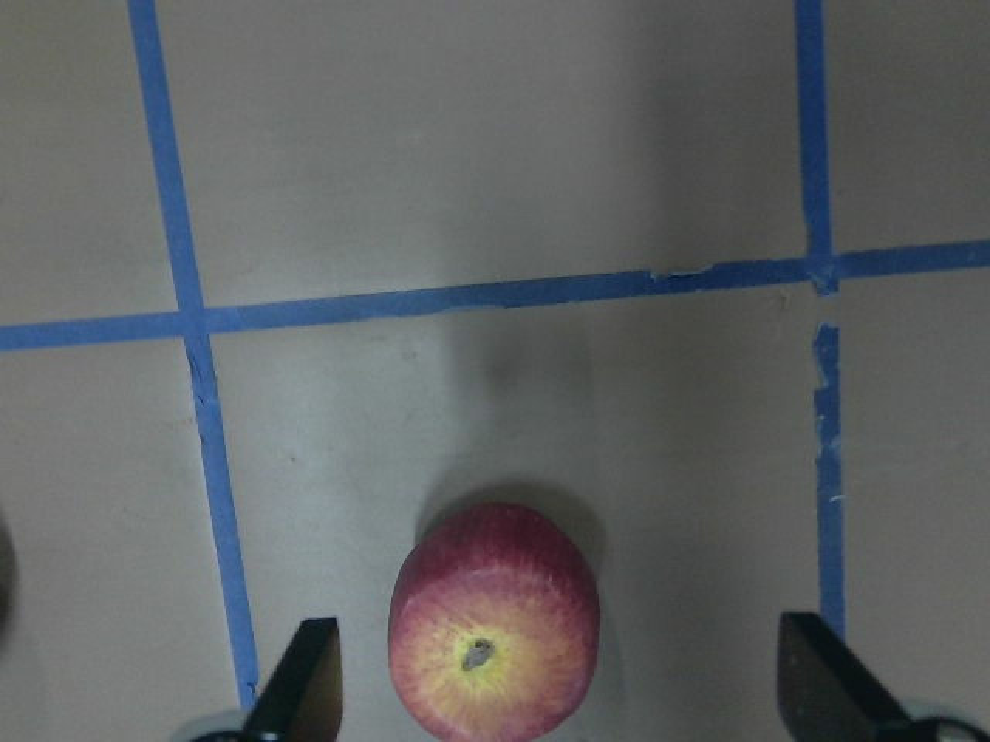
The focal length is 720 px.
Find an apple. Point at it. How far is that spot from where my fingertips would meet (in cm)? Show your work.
Where the fingertips would meet: at (554, 631), depth ≈ 16.0 cm
Apple: at (492, 619), depth ≈ 22.6 cm
Ahead = object depth - fingertip depth = 22.6 - 16.0 = 6.6 cm
Right of the fingertips ≈ -1.4 cm
Down from the fingertips ≈ 2.0 cm
Distance = √(ahead² + right² + down²) = √(6.6² + (-1.4)² + 2.0²) = 7.0 cm
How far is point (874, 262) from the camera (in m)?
0.27
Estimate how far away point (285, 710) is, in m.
0.11
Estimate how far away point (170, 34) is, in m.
0.26
